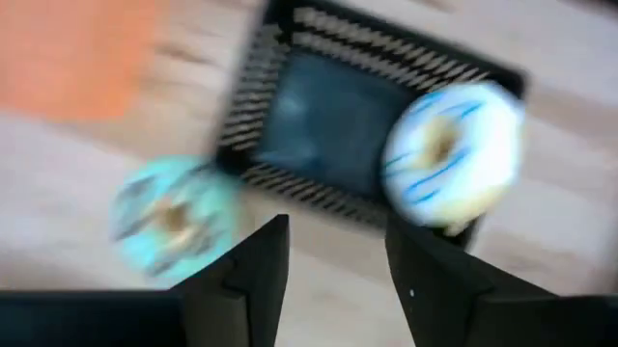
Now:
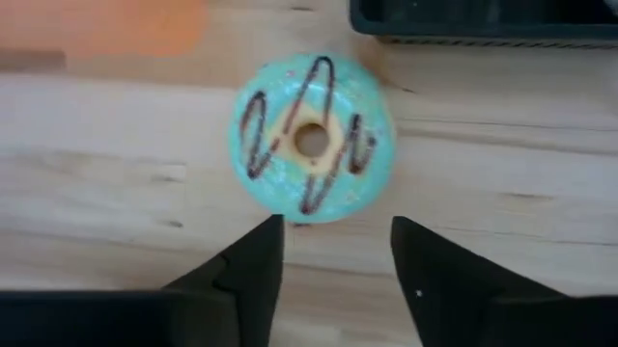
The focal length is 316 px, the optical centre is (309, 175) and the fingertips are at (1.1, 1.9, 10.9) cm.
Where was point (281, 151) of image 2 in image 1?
[153, 222]
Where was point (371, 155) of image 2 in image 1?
[215, 242]
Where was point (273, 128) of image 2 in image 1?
[150, 206]
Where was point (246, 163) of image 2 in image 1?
[116, 227]
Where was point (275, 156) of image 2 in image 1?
[146, 225]
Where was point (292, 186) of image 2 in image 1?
[148, 251]
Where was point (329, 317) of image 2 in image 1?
out of view
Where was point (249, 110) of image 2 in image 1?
[138, 187]
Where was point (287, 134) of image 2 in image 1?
[160, 212]
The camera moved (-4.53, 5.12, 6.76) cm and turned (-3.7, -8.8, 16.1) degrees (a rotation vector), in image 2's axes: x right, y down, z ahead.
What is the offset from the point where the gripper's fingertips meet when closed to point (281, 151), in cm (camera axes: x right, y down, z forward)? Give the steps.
Match in image 1: (153, 222)
Lens distortion: small
Corrected for the turn = (153, 222) rotated by (3.7, 8.8, -16.1) degrees = (225, 232)
Parallax in y = 232 - 151 = 81 px
Pixels from centre = 232 - 175 = 57 px
Depth = (focal length × move down - pixels from centre × move ahead) / parallax = (316 × 5.12 - 57 × 6.76) / 81 = (1617.92 - 385.32) / 81 = 1232.6 / 81 = 15.2 cm
Right of the camera = (x - centre x) × depth / focal length = (281 - 309) × 15.2 / 316 = -1.3 cm
Down from the camera = (y - centre y) × depth / focal length = (151 - 175) × 15.2 / 316 = -1.2 cm
From the fingertips = (right, down, depth) - fingertips = (-1.3, -1.2, 15.2) - (1.1, 1.9, 10.9) = (-2.4, -3.1, 4.3) cm
Between the fingers? no
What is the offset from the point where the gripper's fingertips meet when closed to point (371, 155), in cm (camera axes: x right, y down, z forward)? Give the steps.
Match in image 1: (215, 242)
Lens distortion: small
Corrected for the turn = (215, 242) rotated by (3.7, 8.8, -16.1) degrees = (284, 235)
Parallax in x = 284 - 371 = -87 px
Pixels from centre = 284 - 309 = -25 px
Depth = (focal length × move right - pixels from centre × move ahead) / parallax = (316 × (-4.53) - (-25) × 6.76) / (-87) = (-1431.48 - (-169)) / (-87) = -1262.48 / (-87) = 14.5 cm
Right of the camera = (x - centre x) × depth / focal length = (371 - 309) × 14.5 / 316 = 2.8 cm
Down from the camera = (y - centre y) × depth / focal length = (155 - 175) × 14.5 / 316 = -0.9 cm
From the fingertips = (right, down, depth) - fingertips = (2.8, -0.9, 14.5) - (1.1, 1.9, 10.9) = (1.7, -2.8, 3.6) cm
Between the fingers? no
